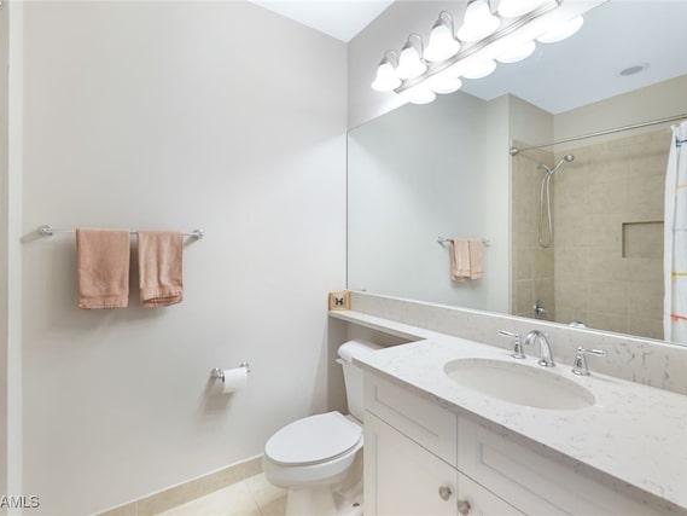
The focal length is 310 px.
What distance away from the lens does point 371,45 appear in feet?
6.14

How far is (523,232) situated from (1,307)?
202 cm

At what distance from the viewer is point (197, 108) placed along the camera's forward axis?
5.08ft

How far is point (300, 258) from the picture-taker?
1865mm

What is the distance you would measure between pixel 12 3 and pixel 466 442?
2115mm

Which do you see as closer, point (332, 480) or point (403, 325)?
point (332, 480)

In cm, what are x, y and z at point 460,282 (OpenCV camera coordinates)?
(59, 12, 157)

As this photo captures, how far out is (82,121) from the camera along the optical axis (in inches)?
51.0

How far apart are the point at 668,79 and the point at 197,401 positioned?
2.17 metres

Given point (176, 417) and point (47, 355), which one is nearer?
point (47, 355)

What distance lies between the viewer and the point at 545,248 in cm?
121

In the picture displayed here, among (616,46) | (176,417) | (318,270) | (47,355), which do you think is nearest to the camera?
(616,46)

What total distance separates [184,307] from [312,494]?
101 cm

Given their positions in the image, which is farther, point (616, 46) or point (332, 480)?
point (332, 480)

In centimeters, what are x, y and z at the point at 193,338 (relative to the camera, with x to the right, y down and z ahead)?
(-74, 40, 153)

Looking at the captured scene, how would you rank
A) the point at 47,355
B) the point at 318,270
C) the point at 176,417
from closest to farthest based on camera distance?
the point at 47,355, the point at 176,417, the point at 318,270

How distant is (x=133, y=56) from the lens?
1.40 meters

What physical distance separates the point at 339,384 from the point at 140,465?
1086 millimetres

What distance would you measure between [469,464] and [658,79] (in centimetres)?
122

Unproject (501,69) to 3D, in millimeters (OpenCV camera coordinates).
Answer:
(674, -803, 1335)

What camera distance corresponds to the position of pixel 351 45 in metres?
2.03

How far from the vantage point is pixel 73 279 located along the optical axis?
1.29 m

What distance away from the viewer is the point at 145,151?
142 centimetres
